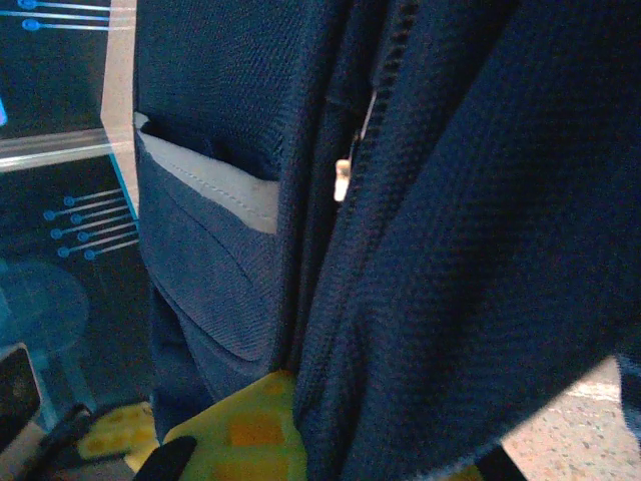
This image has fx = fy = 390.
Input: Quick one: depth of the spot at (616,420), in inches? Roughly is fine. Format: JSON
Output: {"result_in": 6}
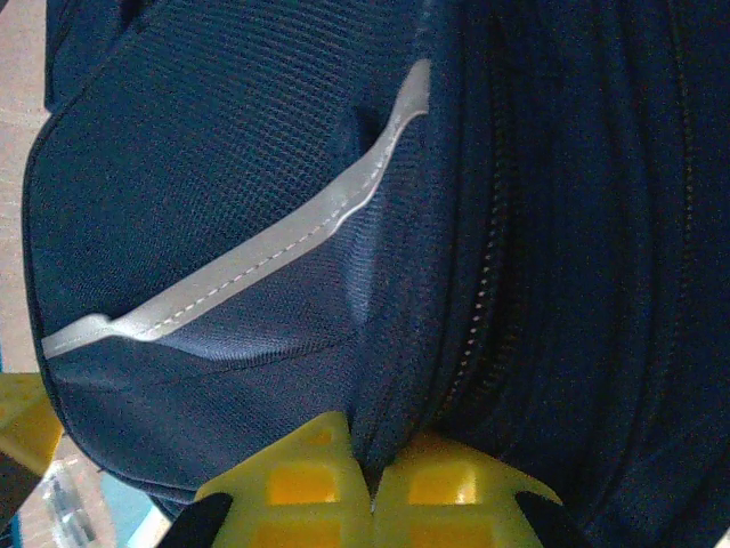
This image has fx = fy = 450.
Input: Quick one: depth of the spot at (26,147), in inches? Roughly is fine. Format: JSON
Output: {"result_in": 19}
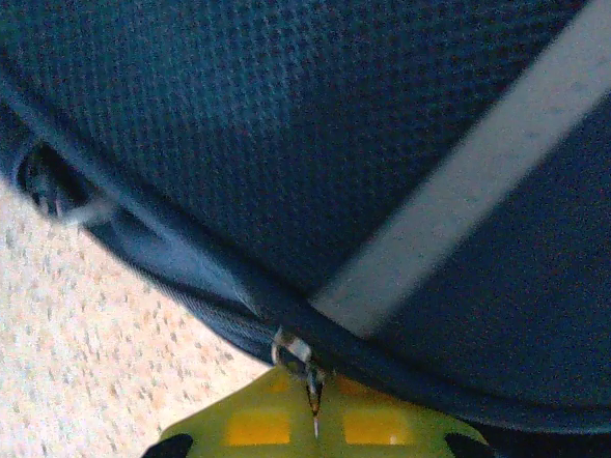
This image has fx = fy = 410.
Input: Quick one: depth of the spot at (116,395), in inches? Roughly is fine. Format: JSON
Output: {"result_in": 7}
